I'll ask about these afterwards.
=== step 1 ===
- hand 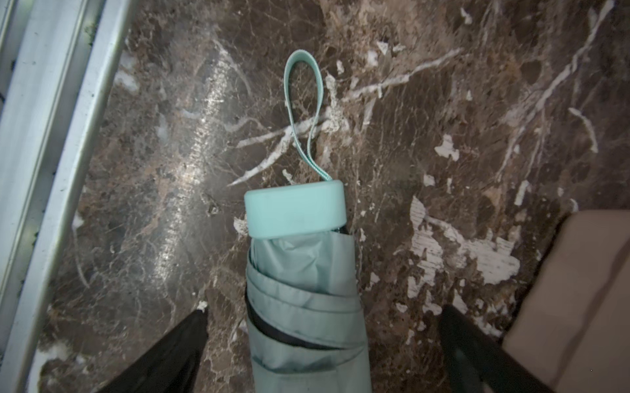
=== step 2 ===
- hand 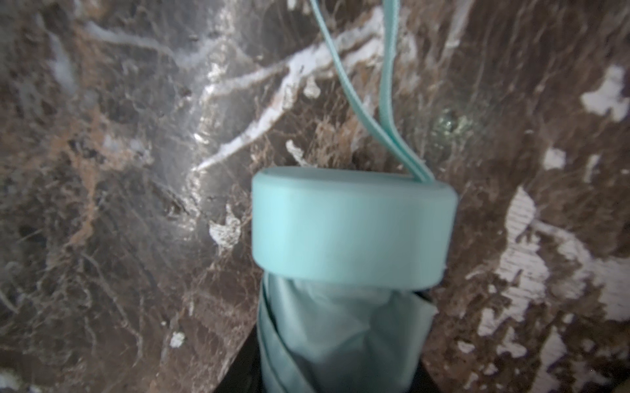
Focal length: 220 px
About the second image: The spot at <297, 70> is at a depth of 70 mm.
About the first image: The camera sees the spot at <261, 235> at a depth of 109 mm.
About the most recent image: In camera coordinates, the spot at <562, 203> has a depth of 88 mm.
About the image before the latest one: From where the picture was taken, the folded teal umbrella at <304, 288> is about 110 mm away.
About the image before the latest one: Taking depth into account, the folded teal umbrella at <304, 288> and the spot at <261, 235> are 33 mm apart.
